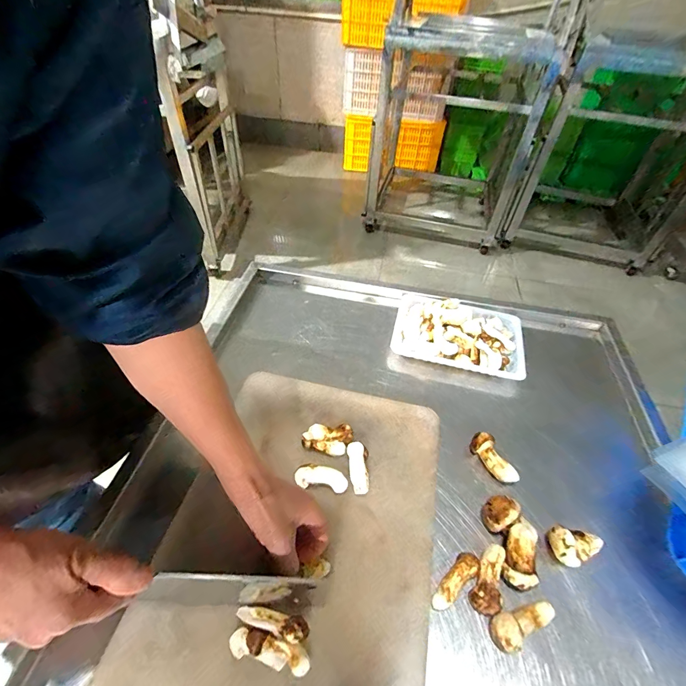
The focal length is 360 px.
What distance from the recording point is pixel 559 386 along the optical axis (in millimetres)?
590

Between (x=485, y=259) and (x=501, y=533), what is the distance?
4.887 ft

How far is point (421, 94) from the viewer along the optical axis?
181.6 centimetres

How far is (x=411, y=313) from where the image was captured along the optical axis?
622 mm

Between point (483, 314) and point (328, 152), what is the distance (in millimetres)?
2197

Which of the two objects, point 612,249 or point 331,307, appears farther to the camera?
point 612,249

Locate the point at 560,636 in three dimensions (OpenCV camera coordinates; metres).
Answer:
(0.220, 0.298, 0.364)

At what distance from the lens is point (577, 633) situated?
14.46 inches

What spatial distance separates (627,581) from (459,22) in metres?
2.093

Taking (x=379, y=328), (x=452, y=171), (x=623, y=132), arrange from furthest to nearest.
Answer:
(x=452, y=171)
(x=623, y=132)
(x=379, y=328)

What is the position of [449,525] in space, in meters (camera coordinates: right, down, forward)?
(0.126, 0.215, 0.424)

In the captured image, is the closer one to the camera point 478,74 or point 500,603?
point 500,603

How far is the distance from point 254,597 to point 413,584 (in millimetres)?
163

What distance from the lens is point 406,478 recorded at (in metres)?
0.454

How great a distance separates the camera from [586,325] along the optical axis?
642 mm

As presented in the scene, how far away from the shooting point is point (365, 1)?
67.67 inches

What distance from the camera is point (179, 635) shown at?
335mm

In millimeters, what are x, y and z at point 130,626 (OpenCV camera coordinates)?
(-198, 263, 334)

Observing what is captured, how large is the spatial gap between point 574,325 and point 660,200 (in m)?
1.674

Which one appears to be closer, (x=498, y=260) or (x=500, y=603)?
(x=500, y=603)

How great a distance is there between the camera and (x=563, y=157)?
79.04 inches

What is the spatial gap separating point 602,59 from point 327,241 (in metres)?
1.650

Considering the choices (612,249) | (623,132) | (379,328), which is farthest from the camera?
(623,132)
